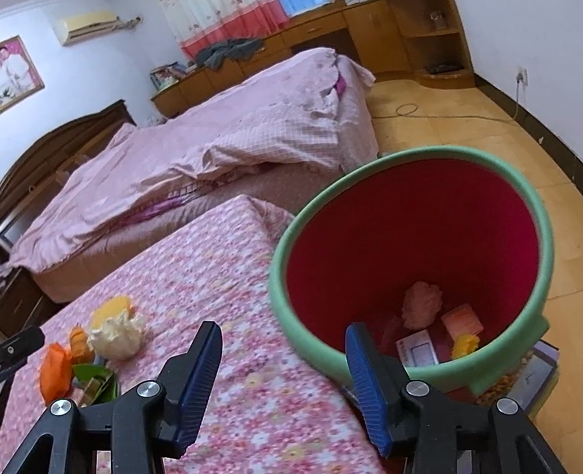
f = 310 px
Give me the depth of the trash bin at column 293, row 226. 0.306 metres from the camera.
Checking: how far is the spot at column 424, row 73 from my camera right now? It's 2.079 metres away.
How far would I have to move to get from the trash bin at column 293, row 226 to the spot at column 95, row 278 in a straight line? 1.229 metres or so.
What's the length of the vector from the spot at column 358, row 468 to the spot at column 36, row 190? About 2.515 metres, straight-line.
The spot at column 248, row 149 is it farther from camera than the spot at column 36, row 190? No.
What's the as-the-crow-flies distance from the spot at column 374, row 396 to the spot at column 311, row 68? Best guess: 1.500 metres.
